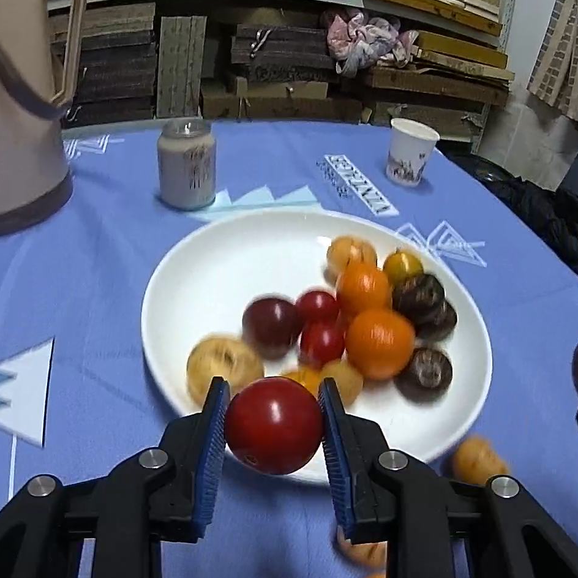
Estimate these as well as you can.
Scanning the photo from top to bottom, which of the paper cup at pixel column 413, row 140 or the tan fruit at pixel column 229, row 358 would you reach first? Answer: The paper cup.
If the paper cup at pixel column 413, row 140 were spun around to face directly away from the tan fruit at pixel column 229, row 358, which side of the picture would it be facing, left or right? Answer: Right.
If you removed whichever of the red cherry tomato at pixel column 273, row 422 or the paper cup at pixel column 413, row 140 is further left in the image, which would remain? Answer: The paper cup.
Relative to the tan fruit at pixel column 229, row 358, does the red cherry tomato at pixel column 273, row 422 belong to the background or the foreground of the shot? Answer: The foreground.
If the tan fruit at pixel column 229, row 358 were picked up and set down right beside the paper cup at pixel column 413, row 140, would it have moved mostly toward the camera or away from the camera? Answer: Away from the camera.
